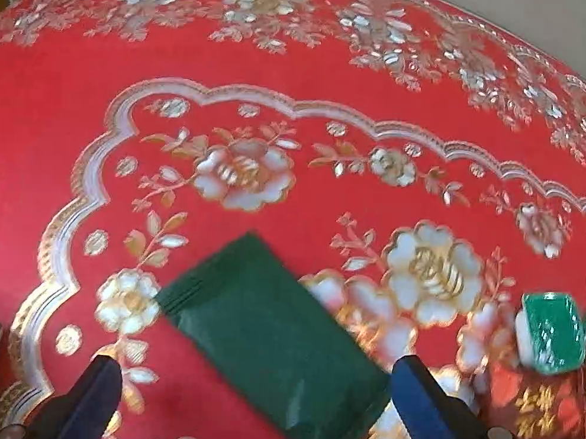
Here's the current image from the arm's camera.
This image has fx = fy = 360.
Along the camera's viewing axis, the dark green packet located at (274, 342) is 135 millimeters out.
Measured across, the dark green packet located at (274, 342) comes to 46 millimeters.
